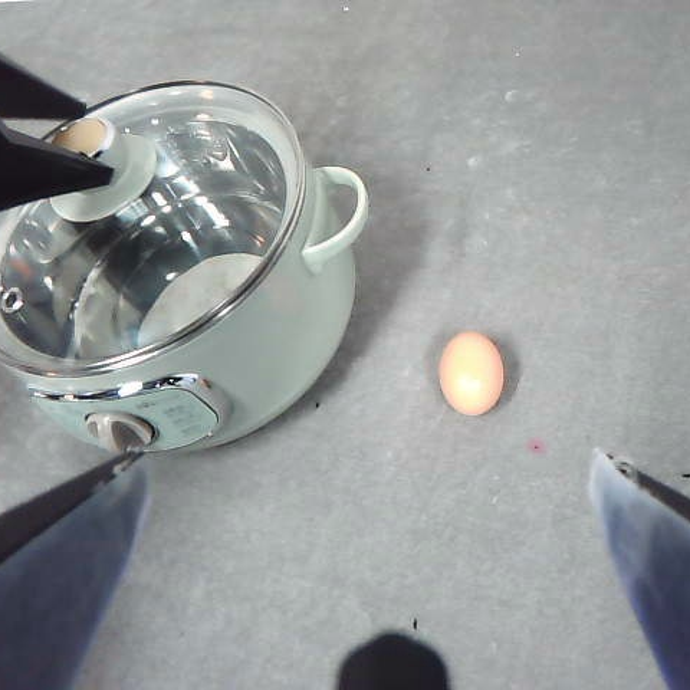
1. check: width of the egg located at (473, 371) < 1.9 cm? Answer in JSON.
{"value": false}
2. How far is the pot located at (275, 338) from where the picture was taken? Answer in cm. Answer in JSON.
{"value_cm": 39.7}
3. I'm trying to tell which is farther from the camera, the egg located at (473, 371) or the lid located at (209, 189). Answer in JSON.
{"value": "lid"}
